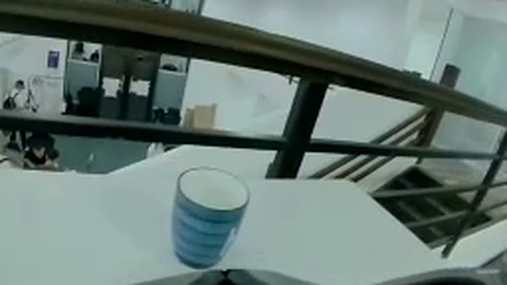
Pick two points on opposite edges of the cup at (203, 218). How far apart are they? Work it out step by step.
Real size ≈ 6.9 cm
Edges: (174, 216), (241, 221)
Size in the image = sqrt((241 - 174)^2 + (221 - 216)^2) = 67 px
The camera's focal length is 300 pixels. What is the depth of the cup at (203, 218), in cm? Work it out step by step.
Depth = focal length * real size / size in the image = 300 * 6.9 / 67 = 30.9 cm
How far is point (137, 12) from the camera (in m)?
0.453
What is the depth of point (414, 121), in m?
3.219
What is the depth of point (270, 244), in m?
0.385
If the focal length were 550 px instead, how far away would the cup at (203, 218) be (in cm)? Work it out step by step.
Depth = focal length * real size / size in the image = 550 * 6.9 / 67 = 56.6 cm
